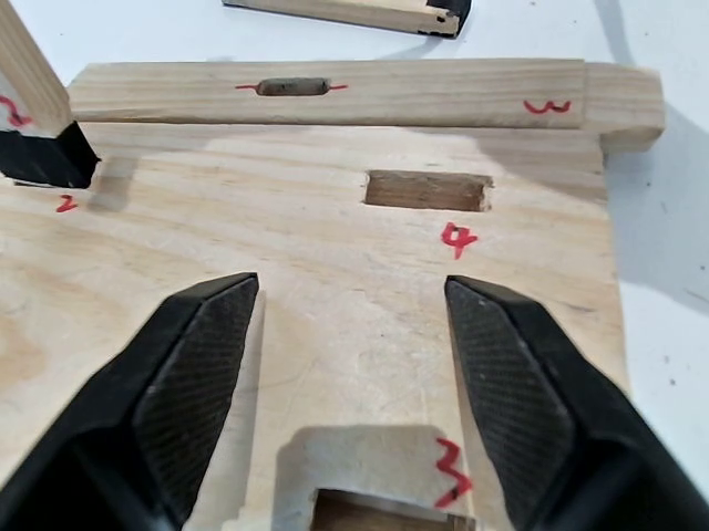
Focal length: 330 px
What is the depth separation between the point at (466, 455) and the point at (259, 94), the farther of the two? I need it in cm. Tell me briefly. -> About 7.5 cm.
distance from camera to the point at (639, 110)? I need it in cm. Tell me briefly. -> 13.1 cm, roughly.
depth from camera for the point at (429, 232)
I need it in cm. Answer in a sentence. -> It's about 11.4 cm away.
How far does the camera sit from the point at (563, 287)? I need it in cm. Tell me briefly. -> Approximately 10.1 cm.
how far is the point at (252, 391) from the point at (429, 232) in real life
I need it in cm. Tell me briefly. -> approx 7.5 cm
